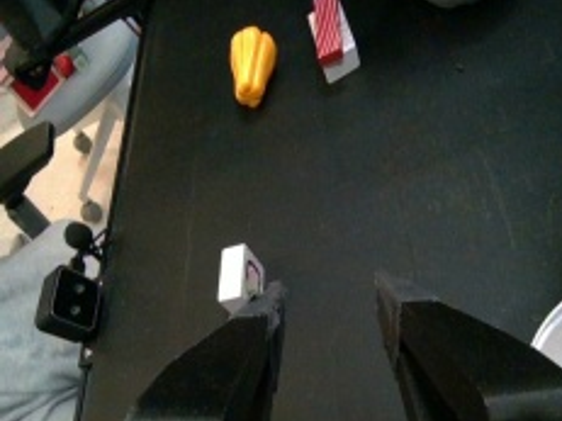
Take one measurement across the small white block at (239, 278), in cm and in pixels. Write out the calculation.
Physical size ≈ 4.0 cm
Edge pixels: (220, 278), (263, 278)
Size in the image = 263 - 220 = 43 px
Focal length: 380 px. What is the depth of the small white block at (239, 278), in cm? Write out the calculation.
Depth = focal length × physical size / size in the image = 380 × 4.0 / 43 = 35.3 cm
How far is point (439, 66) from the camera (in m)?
0.382
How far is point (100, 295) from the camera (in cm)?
44.0
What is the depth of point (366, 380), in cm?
29.6
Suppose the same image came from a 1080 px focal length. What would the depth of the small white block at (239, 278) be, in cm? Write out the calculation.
Depth = focal length × physical size / size in the image = 1080 × 4.0 / 43 = 100.5 cm
